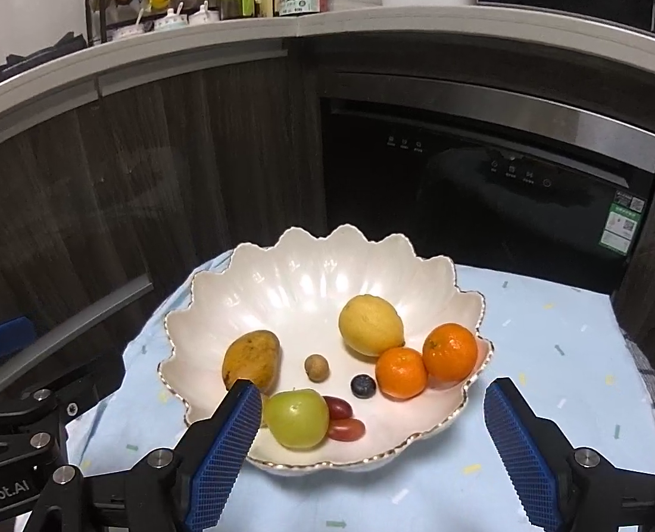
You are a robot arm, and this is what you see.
Query: Determine the distance from point (450,484) to point (544,472). I need it in cm.
Result: 20.6
Query: What's farther from the viewpoint: point (544,472) or point (427,100)?
Result: point (427,100)
Query: How far is point (450,484) from me, looking through this camera in cm?
Result: 22.7
Query: Give the depth of point (326,515) relative to the camera. I need it in cm.
Result: 21.9
Query: Find the depth of point (582,60). I need it in cm.
Result: 31.1
Query: How far back from the lens is point (412,504) in cm?
Result: 21.9
